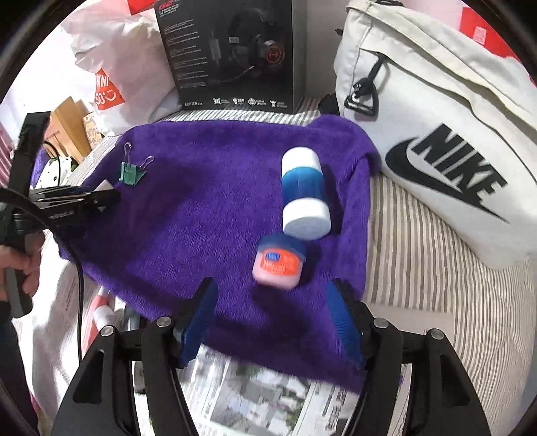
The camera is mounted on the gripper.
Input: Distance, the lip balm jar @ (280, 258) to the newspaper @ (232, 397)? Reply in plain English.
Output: My estimate is 11.1 cm.
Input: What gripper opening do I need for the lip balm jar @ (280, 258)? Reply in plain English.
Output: Around 3.3 cm across.
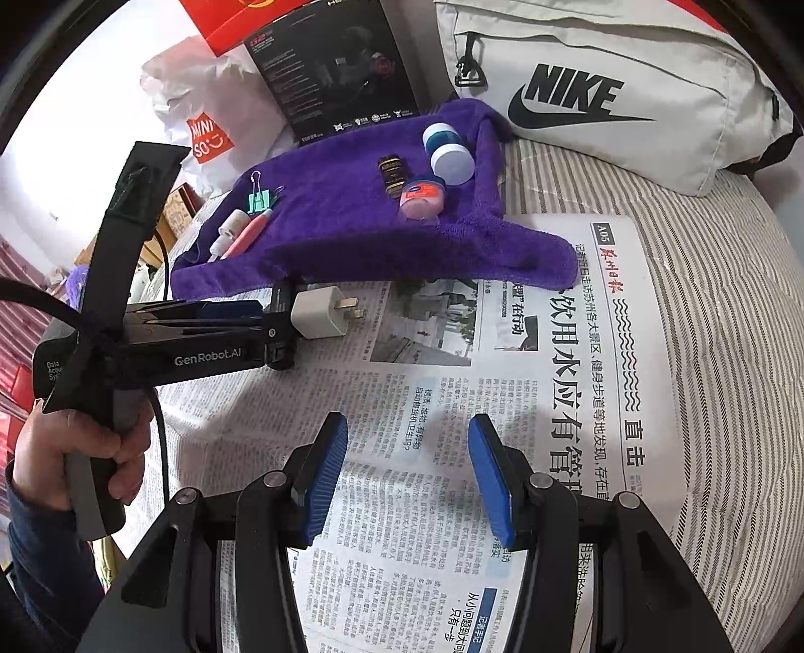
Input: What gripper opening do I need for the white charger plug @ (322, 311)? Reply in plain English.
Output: Around 4.4 cm across.
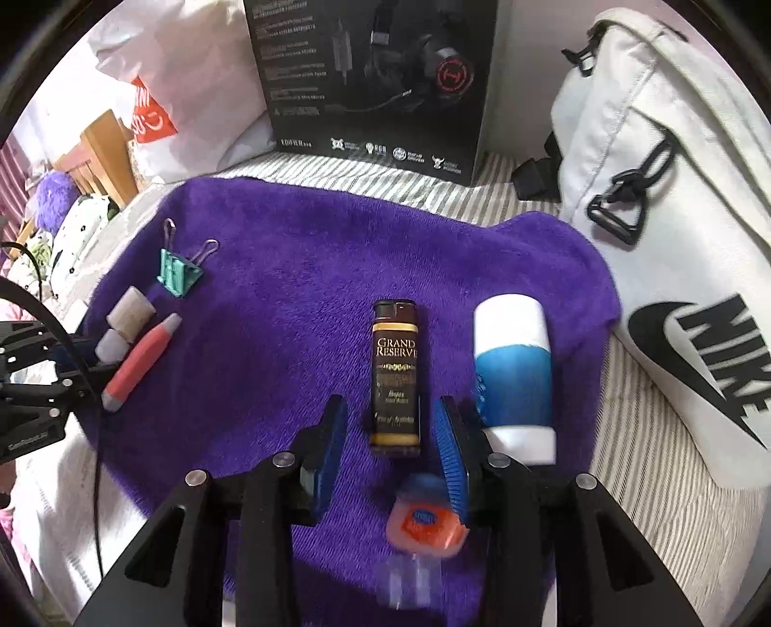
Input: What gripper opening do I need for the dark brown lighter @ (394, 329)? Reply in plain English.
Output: Around 2.1 cm across.
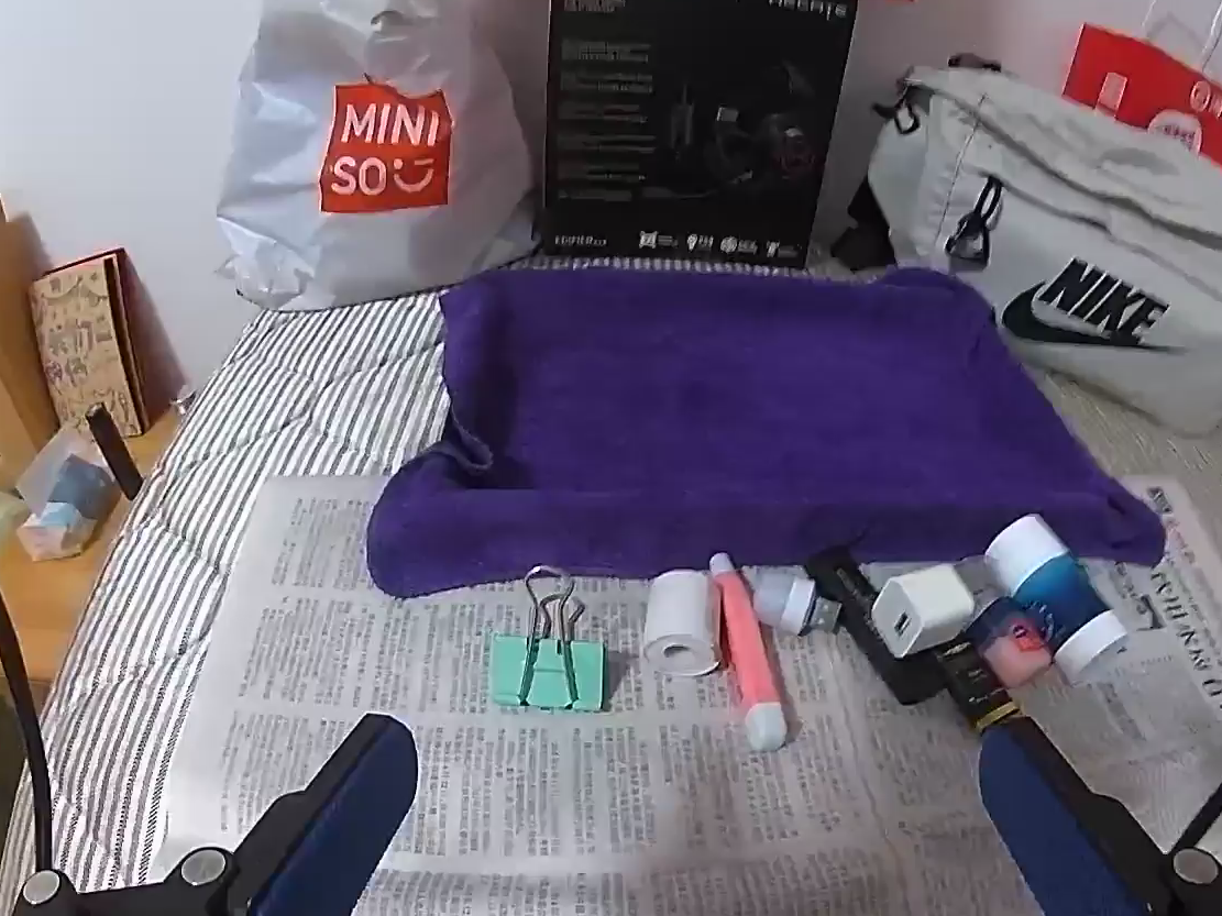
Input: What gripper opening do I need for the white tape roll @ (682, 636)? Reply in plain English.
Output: Around 2.7 cm across.
